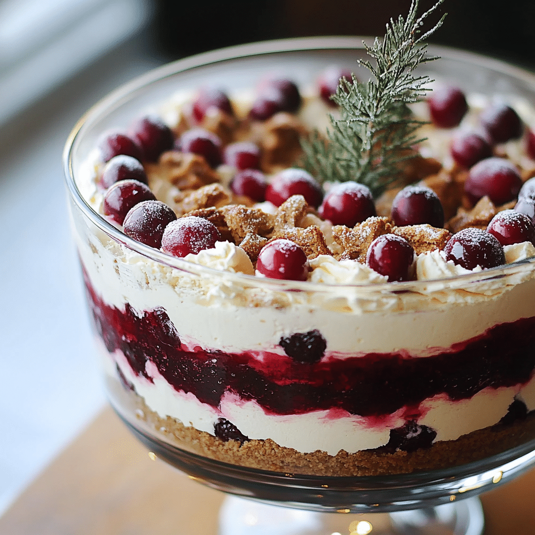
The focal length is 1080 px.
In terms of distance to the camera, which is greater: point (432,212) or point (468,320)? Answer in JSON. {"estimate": "point (432,212)"}
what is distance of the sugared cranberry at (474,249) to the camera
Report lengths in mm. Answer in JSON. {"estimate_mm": 341}
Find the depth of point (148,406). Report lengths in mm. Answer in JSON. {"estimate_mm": 371}
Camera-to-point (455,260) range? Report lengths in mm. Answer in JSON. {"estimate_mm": 344}
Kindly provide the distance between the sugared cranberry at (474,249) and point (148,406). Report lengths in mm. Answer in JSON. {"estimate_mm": 123}
